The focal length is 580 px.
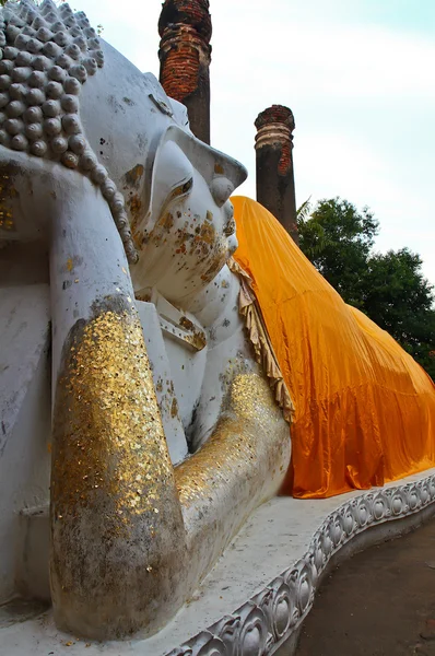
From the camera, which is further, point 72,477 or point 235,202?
point 235,202

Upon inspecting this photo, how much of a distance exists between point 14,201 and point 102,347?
1.27 feet

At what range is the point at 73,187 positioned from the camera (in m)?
1.27

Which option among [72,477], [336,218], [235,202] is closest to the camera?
[72,477]

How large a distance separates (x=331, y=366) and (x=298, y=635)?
114 centimetres

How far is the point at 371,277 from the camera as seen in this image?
1386 centimetres

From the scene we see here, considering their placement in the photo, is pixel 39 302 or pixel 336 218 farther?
pixel 336 218

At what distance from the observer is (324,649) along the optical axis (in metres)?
1.37

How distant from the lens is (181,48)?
596 cm

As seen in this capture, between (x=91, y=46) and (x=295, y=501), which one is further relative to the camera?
(x=295, y=501)

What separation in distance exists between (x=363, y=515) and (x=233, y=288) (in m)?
0.99

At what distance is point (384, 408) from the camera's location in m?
2.64

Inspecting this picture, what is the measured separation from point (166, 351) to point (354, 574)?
0.99 metres

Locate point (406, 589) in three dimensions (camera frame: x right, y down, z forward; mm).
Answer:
(589, 818, 1805)

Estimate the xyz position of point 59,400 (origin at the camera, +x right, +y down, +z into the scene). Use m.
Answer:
(-0.30, 0.14, 1.09)

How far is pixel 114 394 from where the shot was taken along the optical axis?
108cm

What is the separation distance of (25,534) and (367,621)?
3.15ft

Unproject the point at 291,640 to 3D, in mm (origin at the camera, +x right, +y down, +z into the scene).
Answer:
(166, 702, 1298)

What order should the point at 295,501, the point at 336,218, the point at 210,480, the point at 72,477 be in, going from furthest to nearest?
1. the point at 336,218
2. the point at 295,501
3. the point at 210,480
4. the point at 72,477

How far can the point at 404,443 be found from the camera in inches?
114

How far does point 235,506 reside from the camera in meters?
1.49

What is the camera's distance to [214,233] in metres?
1.72

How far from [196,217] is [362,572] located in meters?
1.31
